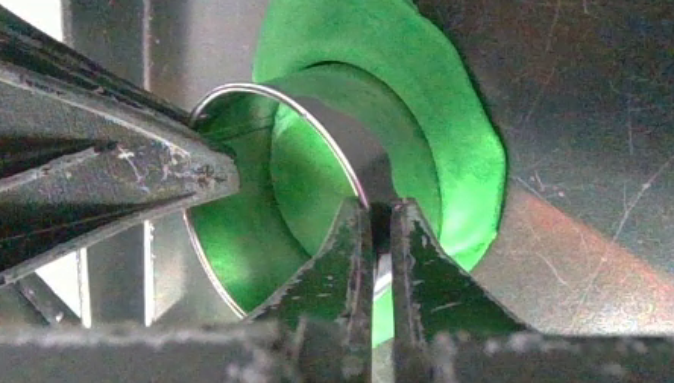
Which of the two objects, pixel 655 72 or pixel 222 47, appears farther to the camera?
pixel 222 47

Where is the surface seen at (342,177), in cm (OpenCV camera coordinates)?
(0.2, -0.4, 17.6)

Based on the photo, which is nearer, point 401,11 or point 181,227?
point 401,11

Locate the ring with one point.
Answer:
[346, 126]

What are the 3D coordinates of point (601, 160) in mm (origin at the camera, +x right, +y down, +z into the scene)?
(53, -6, 126)

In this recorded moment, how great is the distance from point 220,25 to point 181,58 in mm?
25

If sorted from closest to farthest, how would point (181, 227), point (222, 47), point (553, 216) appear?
point (553, 216), point (222, 47), point (181, 227)

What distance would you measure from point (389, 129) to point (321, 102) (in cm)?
1.7

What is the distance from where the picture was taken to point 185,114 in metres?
0.176

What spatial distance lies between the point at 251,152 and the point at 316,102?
5.1 cm

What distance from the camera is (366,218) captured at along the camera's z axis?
0.428ft

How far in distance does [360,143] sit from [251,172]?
60 millimetres

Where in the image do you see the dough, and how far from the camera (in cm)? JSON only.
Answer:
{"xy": [453, 119], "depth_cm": 14.5}

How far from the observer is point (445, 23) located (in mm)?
139

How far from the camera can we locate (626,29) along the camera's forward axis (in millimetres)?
114

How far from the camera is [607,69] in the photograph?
4.67 inches

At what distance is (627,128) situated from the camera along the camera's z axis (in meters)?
0.120

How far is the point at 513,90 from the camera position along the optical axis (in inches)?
5.27

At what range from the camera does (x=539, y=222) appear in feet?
0.464
